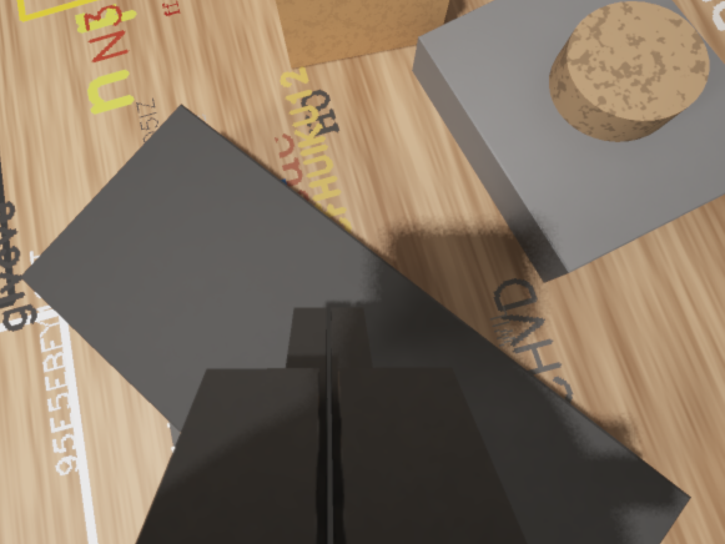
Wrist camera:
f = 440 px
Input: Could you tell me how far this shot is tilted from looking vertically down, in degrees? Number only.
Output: 11
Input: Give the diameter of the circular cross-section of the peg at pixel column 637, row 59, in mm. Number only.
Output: 40
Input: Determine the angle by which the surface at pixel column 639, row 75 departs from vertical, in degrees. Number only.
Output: 90
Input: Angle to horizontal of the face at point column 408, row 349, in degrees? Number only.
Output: 0
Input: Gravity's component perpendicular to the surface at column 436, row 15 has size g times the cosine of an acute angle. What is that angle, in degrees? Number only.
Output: 90
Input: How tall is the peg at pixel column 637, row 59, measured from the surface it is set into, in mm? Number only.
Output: 13
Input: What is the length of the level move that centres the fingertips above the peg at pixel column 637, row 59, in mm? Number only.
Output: 122
